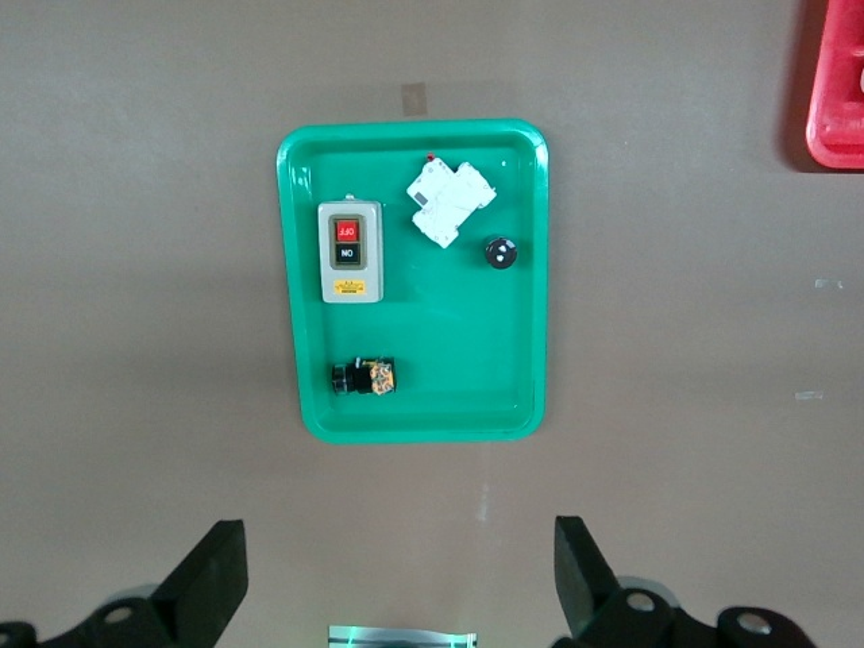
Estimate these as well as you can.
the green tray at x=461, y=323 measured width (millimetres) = 261
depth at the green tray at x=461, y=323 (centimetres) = 56.9
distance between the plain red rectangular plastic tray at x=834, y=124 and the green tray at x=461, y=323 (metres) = 0.416
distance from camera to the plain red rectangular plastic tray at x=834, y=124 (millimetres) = 508
